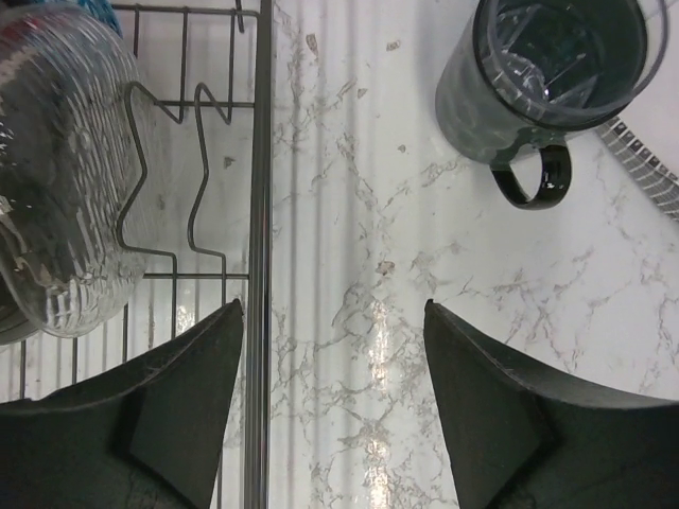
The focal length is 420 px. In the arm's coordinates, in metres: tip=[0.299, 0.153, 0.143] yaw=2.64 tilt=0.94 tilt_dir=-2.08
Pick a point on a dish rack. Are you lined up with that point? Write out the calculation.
Dish rack: pixel (19, 360)
Spot straight below the gripper: (330, 300)
Gap right in the picture ≈ -0.204 m
Gap up in the picture ≈ -0.039 m
Picture right, in the arm's axes = (cos(yaw), sin(yaw)) = (cos(2.64), sin(2.64)) = (-0.877, 0.481)
Picture up, in the arm's axes = (-sin(yaw), cos(yaw)) = (-0.481, -0.877)
Move = gap right × picture right + gap up × picture up = -0.204 × (-0.877, 0.481) + (-0.039) × (-0.481, -0.877) = (0.198, -0.064) m
New position = tip + move = (0.299, 0.153) + (0.198, -0.064) = (0.497, 0.089) m
Distance to move = √(0.198² + (-0.064)²) = 0.208 m
Lined up (within 0.02 m)? 0.208 ≥ 0.02, so no
